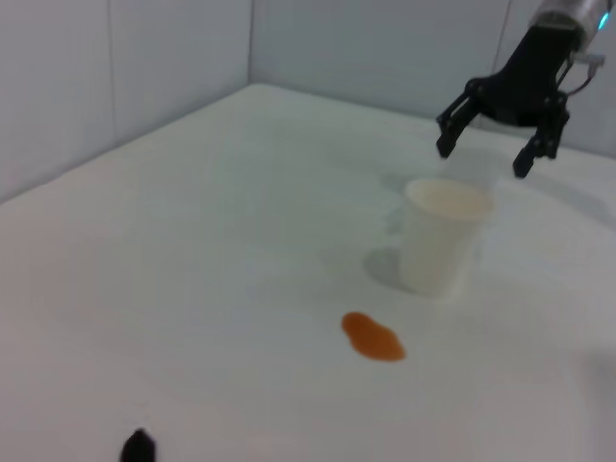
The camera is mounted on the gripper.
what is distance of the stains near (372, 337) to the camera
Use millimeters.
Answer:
About 424 mm.
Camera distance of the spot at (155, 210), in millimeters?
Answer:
544 mm.
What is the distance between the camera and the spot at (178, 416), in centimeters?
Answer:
That's 33.7 cm.
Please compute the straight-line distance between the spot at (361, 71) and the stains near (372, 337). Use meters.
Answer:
Roughly 0.587 m in a straight line.
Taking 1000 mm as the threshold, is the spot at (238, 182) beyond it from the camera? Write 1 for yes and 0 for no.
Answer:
0
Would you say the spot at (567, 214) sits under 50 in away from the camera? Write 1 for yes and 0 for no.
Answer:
1
